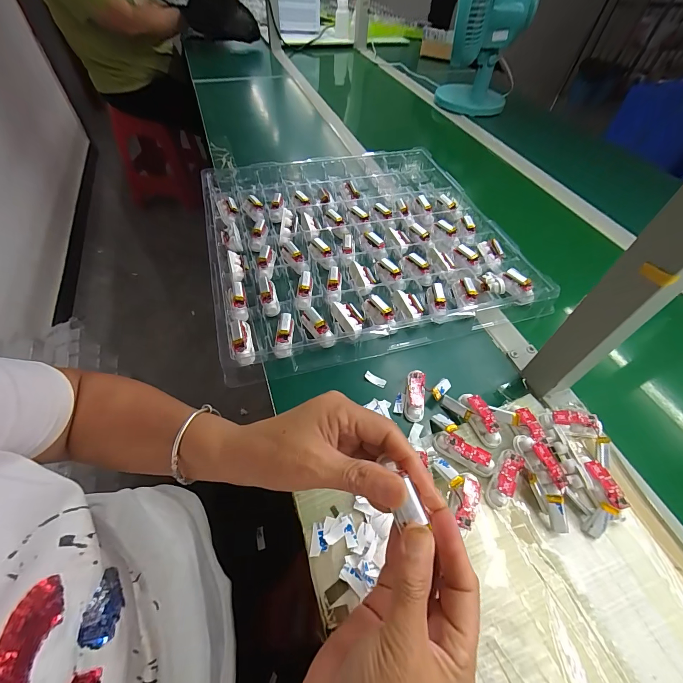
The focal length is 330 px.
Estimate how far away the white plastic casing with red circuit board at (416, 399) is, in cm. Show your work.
Edge pixels: (417, 370), (413, 422)
Real size ≈ 6.1 cm
Size in pixels = √((417 - 413)² + (422 - 370)²) = 52 px
Distance from the camera = focal length × real size / size in pixels = 330 × 6.1 / 52 = 38.7 cm
